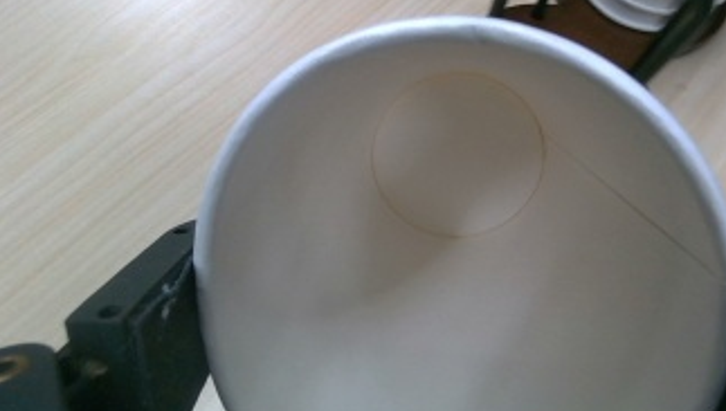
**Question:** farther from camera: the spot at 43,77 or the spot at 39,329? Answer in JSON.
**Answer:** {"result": "spot at 43,77"}

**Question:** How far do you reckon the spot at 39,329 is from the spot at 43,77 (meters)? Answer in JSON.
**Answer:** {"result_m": 0.141}

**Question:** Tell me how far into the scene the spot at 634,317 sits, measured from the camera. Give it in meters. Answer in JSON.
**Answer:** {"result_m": 0.084}

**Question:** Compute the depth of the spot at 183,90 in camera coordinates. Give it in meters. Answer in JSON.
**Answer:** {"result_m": 0.274}

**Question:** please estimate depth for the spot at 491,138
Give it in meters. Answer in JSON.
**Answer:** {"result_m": 0.136}

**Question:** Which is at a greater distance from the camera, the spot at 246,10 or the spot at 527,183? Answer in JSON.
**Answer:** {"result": "spot at 246,10"}

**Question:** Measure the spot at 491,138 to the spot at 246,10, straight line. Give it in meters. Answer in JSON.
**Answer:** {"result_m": 0.214}

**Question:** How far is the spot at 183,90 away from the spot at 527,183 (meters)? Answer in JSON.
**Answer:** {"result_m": 0.206}

